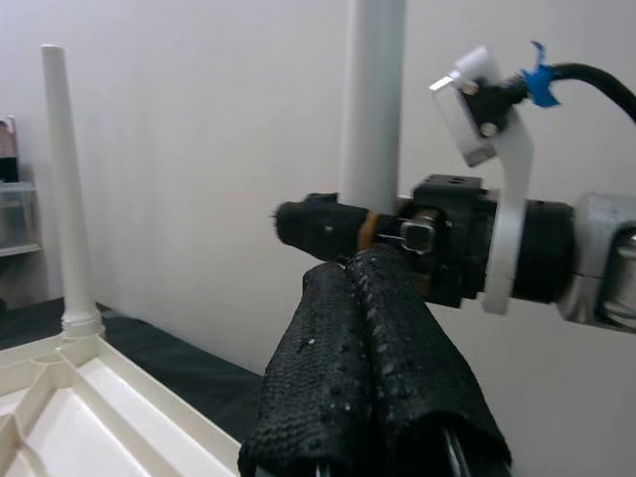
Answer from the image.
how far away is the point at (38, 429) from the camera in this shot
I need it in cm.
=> 47.1 cm
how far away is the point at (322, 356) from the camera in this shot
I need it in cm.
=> 6.2 cm
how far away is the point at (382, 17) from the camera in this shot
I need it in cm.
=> 23.6 cm
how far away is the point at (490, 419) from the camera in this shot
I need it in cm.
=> 6.4 cm
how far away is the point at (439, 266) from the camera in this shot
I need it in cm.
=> 21.8 cm
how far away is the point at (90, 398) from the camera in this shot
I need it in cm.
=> 53.2 cm
